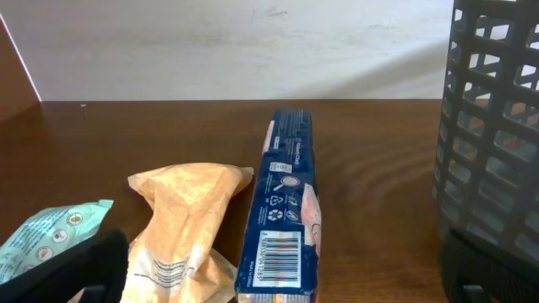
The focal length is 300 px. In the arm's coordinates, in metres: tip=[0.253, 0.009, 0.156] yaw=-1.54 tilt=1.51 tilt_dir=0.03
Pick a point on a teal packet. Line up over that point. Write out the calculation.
Teal packet: at (61, 225)
Where the gripper would land: below the image
Gap right in the image ~ -0.223 m
Gap up in the image ~ 0.136 m
Image right, in the arm's axes = (cos(yaw), sin(yaw)) = (cos(-1.54), sin(-1.54)) = (0.031, -1.000)
Image up, in the arm's axes = (-sin(yaw), cos(yaw)) = (1.000, 0.031)
Move = gap right * image right + gap up * image up = -0.223 * (0.031, -1.000) + 0.136 * (1.000, 0.031) = (0.129, 0.227) m
Target = tip + move = (0.253, 0.009) + (0.129, 0.227) = (0.382, 0.236) m
Length of the move = sqrt(0.129**2 + 0.227**2) = 0.261 m
Lined up to begin with (within 0.02 m)? 0.261 >= 0.02, so no
